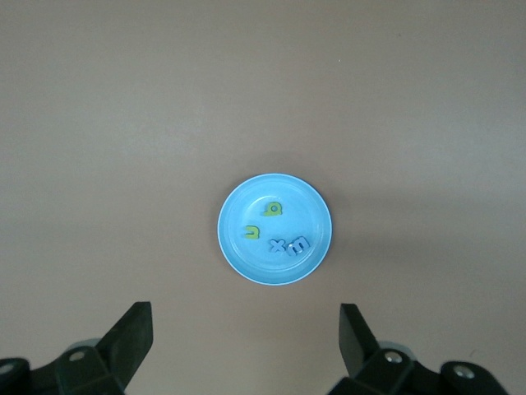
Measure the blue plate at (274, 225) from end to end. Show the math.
True size ≈ 19.9 cm
Edge pixels: (218, 229), (331, 229)
Size in the image = 331 − 218 = 113 px
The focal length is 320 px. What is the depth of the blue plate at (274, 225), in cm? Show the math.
Distance = focal length × true size ÷ size in the image = 320 × 19.9 ÷ 113 = 56.4 cm
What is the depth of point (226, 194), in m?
0.578
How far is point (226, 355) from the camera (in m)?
0.617
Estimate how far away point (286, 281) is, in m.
0.571
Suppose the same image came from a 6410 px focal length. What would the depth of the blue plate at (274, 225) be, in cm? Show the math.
Distance = focal length × true size ÷ size in the image = 6410 × 19.9 ÷ 113 = 1128.8 cm
